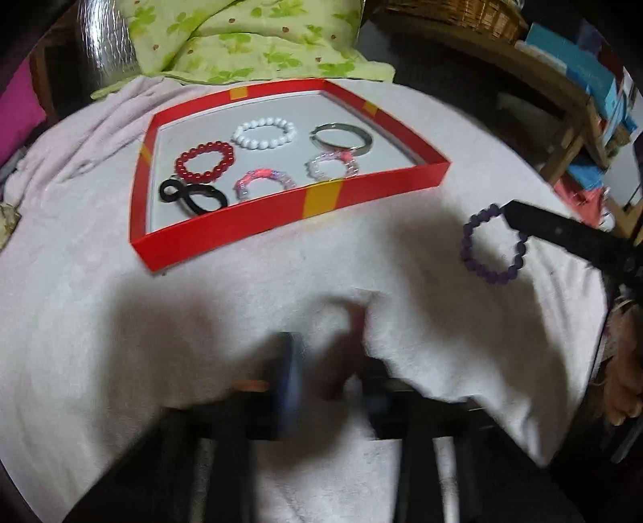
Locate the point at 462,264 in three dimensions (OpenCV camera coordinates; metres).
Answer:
(0.107, -0.009, 0.165)

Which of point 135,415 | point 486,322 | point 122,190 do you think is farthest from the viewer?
point 122,190

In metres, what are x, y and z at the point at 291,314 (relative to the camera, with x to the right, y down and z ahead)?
(-0.017, 0.021, 0.137)

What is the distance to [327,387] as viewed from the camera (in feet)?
0.384

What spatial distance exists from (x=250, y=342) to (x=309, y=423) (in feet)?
0.174

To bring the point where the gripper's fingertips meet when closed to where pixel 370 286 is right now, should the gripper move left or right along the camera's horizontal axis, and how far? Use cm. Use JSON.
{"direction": "right", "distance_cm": 3.0}

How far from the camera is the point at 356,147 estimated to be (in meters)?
0.215

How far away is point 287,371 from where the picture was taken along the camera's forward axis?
0.094 m

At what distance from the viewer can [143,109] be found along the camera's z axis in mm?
262

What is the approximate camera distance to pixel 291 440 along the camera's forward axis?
101mm

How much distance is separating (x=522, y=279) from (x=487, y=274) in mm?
52

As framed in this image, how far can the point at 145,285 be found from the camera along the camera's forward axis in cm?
13.6

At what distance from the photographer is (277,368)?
95 mm

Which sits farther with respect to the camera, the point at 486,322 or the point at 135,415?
the point at 486,322

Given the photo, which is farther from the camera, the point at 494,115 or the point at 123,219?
the point at 494,115

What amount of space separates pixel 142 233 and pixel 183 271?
0.043 m

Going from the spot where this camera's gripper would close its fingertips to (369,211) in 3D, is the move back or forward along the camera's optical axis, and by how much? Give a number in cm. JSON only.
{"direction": "forward", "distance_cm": 5.1}

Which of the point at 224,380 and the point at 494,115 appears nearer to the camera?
the point at 224,380

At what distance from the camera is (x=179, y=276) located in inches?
5.61

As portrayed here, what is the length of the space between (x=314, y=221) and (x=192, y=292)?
0.315 feet

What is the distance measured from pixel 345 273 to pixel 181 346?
10.8 centimetres

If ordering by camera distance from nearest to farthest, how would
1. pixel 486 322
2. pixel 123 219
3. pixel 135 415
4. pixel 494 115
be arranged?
pixel 135 415 < pixel 486 322 < pixel 123 219 < pixel 494 115

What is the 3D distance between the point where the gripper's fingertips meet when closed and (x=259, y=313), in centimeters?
3.8

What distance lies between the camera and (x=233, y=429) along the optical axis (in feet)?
0.200

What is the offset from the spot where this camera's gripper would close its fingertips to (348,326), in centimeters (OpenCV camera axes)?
(1.5, -0.7, 0.4)

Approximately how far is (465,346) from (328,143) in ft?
0.708

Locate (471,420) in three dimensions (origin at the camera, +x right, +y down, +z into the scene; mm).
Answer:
(51, 49, 61)
